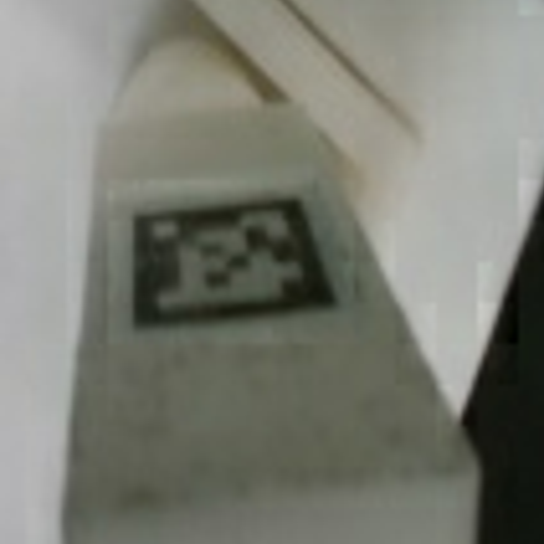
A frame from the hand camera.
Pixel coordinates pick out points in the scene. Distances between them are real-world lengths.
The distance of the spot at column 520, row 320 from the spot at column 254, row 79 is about 6.9 cm.
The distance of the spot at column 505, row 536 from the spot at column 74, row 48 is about 10.5 cm.
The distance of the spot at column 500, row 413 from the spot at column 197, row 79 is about 7.7 cm.
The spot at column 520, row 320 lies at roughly 16.9 cm from the camera.
